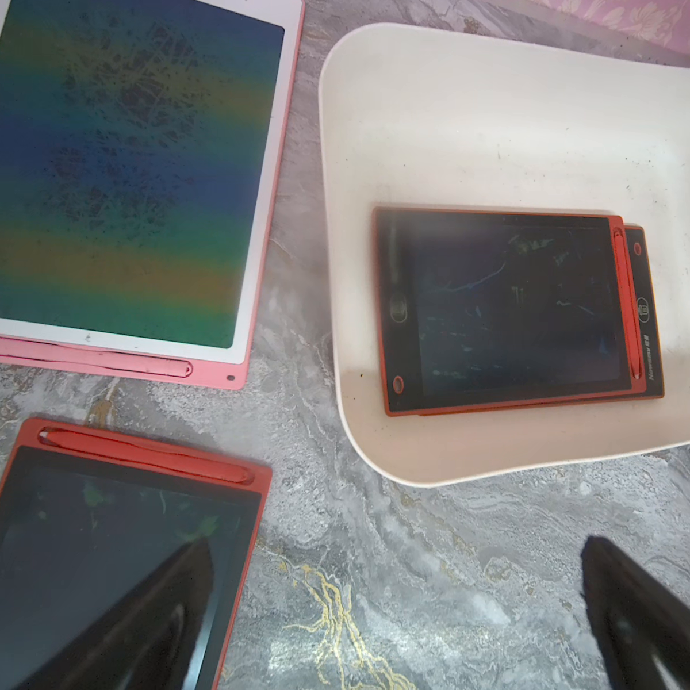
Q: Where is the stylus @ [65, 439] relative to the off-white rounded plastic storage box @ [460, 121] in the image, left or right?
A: left
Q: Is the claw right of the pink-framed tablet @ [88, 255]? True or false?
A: True.
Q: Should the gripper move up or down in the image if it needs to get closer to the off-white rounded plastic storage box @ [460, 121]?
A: up
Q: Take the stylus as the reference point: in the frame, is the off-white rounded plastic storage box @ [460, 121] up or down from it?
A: up
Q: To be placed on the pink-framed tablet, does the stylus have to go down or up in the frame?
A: up
